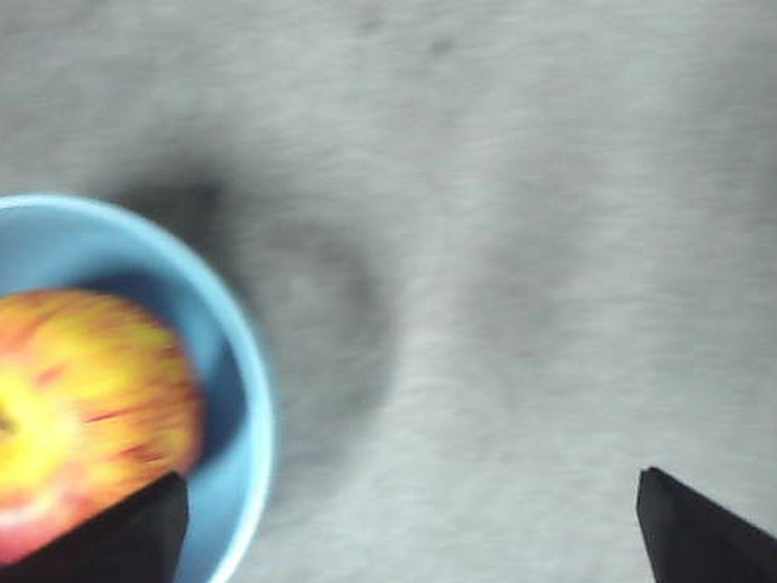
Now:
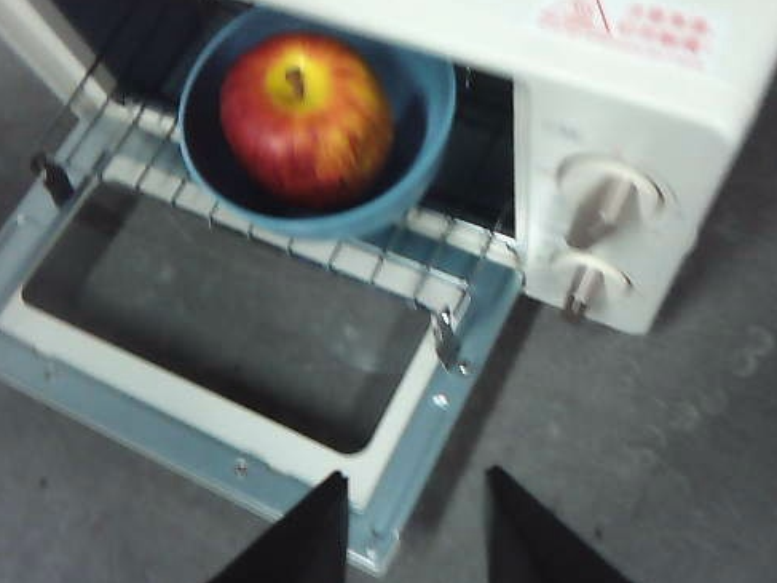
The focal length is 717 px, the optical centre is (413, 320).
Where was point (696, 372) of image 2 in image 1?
out of view
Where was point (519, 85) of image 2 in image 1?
out of view
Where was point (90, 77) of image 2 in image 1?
out of view
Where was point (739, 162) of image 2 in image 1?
out of view
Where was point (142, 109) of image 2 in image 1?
out of view
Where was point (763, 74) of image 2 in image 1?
out of view
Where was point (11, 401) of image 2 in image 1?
out of view
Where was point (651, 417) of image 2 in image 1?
out of view
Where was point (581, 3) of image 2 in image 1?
out of view
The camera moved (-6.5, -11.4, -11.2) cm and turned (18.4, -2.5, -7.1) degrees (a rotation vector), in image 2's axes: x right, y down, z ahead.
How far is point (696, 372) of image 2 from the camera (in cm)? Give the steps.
Match in image 1: out of view, so can't triangulate
Depth by eye ≈ 37.6 cm
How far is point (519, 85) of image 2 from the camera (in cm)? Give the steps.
Match in image 1: out of view, so can't triangulate
Depth by eye ≈ 22.0 cm
